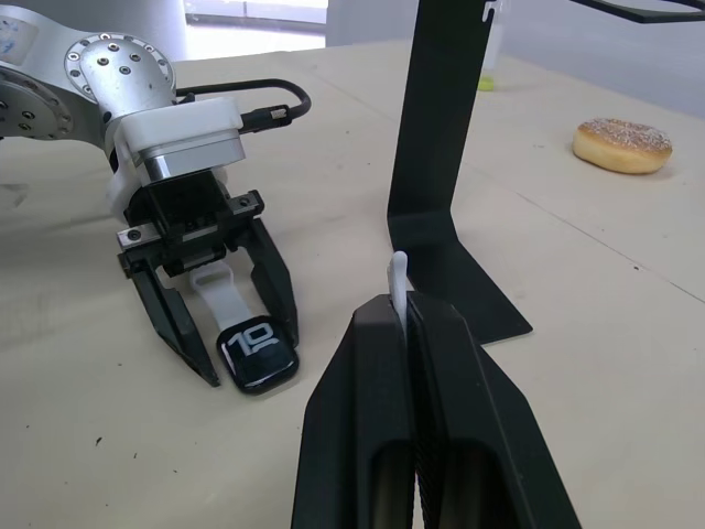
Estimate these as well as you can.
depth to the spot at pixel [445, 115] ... 26.2 cm
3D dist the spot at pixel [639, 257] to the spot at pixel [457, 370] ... 32.4 cm
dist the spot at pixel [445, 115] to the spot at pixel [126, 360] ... 22.6 cm
